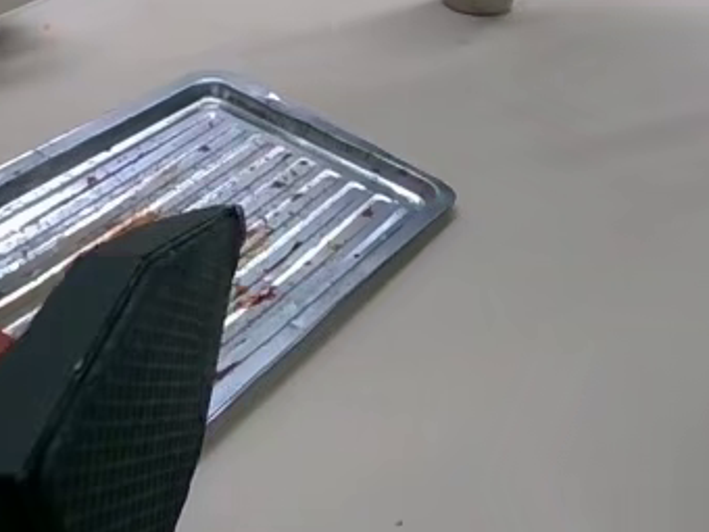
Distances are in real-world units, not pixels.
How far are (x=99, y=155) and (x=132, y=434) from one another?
29.4cm

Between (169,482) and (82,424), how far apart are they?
0.76 inches

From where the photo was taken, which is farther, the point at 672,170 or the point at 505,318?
the point at 672,170

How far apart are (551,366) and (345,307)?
0.073 metres

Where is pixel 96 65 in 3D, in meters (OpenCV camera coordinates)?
(-0.128, -0.101, 0.425)

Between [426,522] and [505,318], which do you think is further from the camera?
[505,318]

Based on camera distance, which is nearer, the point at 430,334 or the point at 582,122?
the point at 430,334

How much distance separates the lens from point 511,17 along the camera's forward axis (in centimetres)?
51.1

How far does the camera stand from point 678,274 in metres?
0.307

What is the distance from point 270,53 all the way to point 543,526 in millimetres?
304

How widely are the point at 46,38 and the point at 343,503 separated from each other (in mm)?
328

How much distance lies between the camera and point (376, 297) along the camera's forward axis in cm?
29.5

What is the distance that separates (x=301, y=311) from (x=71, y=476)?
0.212 metres

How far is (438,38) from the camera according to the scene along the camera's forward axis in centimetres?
47.7

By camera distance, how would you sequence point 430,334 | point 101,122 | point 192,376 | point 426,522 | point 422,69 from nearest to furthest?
point 192,376 → point 426,522 → point 430,334 → point 101,122 → point 422,69

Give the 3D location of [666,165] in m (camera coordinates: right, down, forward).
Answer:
(0.146, -0.047, 0.371)

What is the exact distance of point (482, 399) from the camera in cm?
25.8

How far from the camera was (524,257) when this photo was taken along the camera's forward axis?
0.314 m

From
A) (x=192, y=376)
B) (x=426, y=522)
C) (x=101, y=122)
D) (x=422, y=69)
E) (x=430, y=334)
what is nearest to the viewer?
(x=192, y=376)

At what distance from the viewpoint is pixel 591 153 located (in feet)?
1.238

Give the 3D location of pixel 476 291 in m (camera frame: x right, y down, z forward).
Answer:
(0.045, 0.009, 0.300)

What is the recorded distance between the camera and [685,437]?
247mm

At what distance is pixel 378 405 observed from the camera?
0.839 ft
